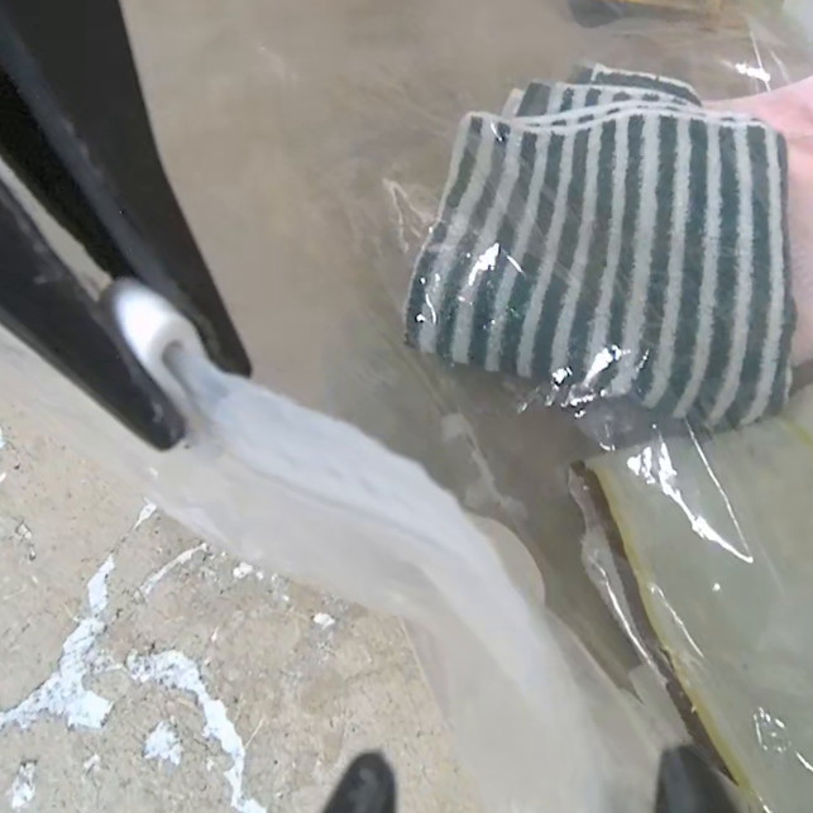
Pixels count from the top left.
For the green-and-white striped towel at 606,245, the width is 17.9 centimetres.
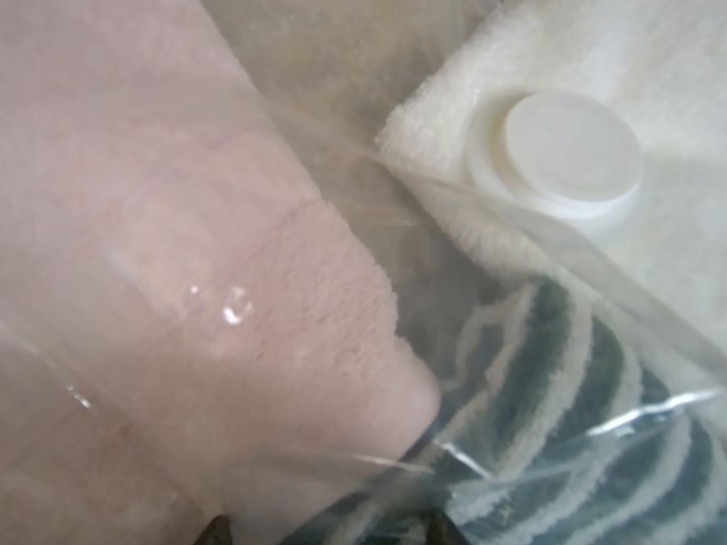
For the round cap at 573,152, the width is 4.0 centimetres.
